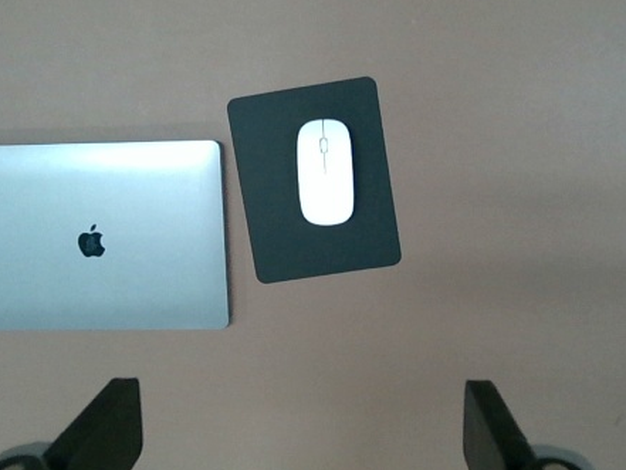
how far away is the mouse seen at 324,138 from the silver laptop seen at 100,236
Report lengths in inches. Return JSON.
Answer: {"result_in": 10.7}
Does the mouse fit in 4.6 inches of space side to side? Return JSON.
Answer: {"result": true}
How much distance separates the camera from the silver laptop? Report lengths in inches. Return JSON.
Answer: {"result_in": 24.0}
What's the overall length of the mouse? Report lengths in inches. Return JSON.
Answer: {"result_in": 4.5}
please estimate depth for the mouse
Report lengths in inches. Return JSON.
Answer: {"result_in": 22.9}
